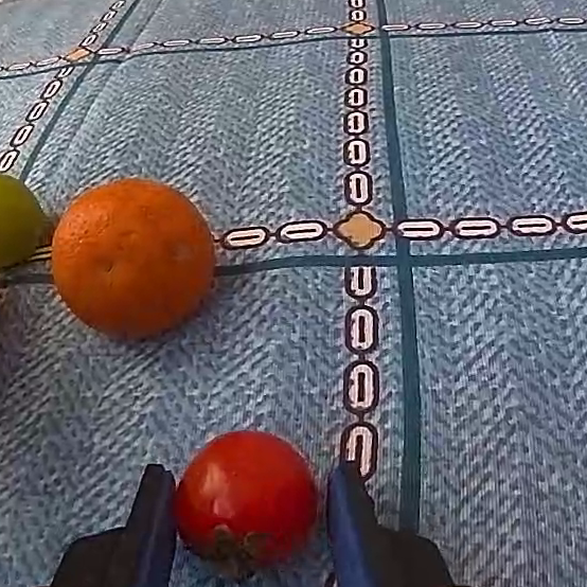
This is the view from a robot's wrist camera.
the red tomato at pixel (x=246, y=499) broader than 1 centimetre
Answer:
yep
